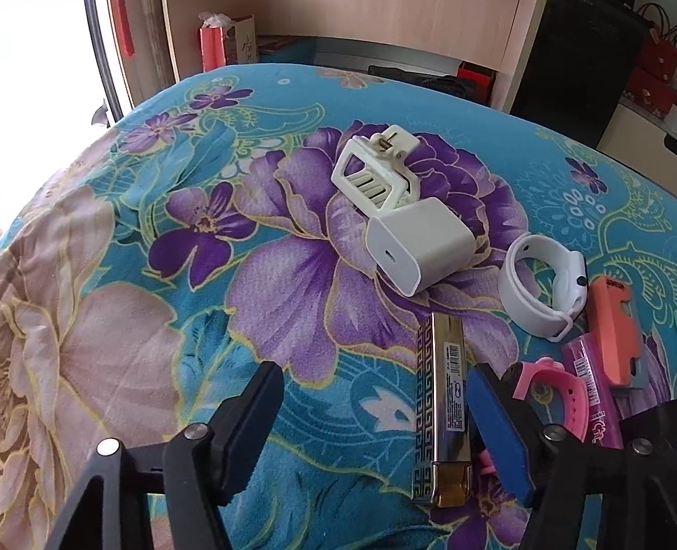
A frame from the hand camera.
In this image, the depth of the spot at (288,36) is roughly 121.9 cm.
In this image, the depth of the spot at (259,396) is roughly 9.2 cm.
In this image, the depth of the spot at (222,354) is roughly 13.9 cm.
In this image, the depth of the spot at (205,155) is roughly 22.3 cm.
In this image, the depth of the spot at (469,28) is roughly 89.9 cm.
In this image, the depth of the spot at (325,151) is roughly 22.7 cm.
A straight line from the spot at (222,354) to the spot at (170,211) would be 9.9 cm long.
